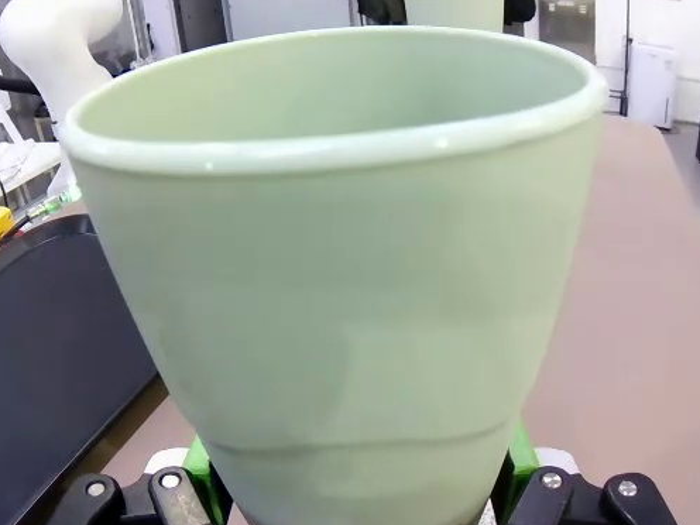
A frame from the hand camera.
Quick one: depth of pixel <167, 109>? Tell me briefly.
0.101 m or so.
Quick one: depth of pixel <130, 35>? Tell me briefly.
3.080 m or so.
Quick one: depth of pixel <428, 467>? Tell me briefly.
0.085 m or so.
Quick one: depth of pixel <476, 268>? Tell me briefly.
0.063 m or so.
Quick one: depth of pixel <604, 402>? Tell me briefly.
0.209 m or so.
